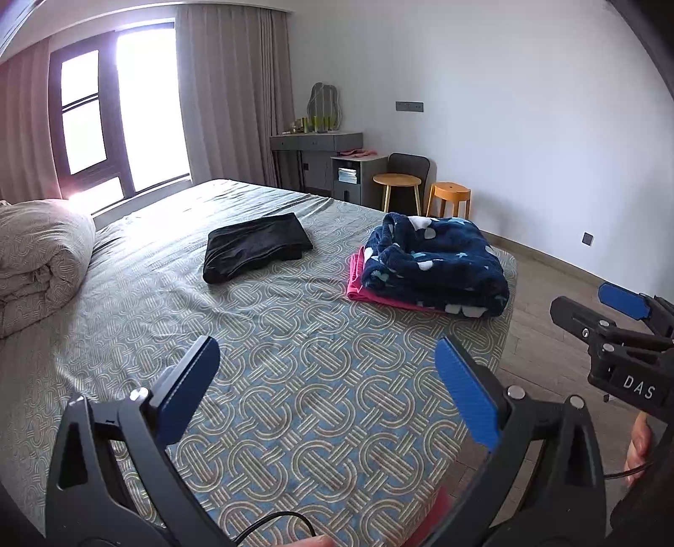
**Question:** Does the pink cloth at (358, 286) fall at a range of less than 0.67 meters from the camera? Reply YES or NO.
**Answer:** YES

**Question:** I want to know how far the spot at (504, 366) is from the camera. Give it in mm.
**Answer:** approximately 832 millimeters

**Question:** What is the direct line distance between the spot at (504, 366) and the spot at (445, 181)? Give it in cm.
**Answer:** approximately 147.0 centimeters

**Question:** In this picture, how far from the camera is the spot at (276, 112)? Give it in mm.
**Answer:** approximately 2212 millimeters

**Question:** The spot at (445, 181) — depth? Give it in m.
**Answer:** approximately 1.799 meters

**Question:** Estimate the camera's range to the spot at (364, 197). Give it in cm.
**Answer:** approximately 199.8 centimeters

